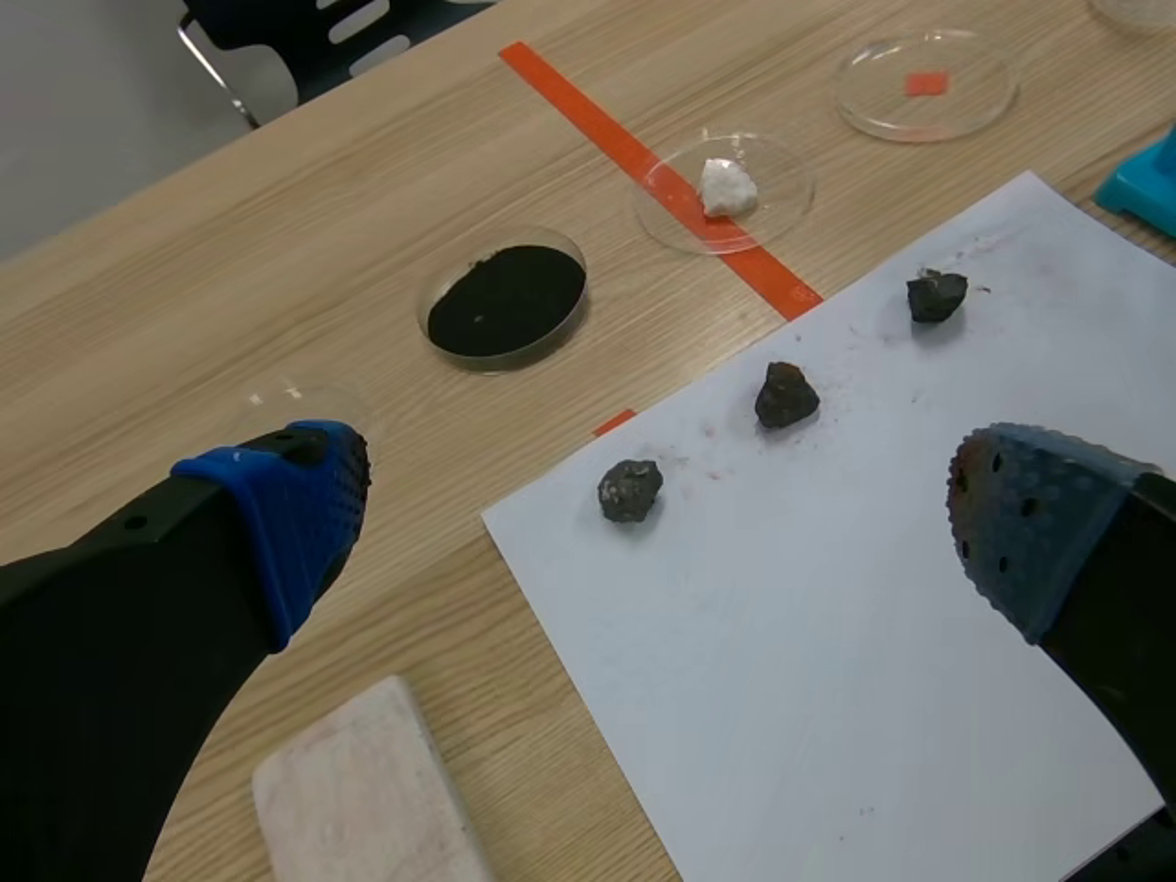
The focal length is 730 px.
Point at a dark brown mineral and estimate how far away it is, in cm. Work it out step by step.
Position in the image: (631, 486)
Endpoints: (630, 460), (630, 522)
Apparent span = 522 - 460 = 62 px
Real span ≈ 2.4 cm
Distance from the camera = focal length * real span / apparent span = 730 * 2.4 / 62 = 28.3 cm
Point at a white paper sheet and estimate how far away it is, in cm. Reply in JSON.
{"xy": [818, 712], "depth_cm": 23.9}
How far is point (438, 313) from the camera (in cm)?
37.5
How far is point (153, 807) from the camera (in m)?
0.071
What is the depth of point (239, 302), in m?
0.417
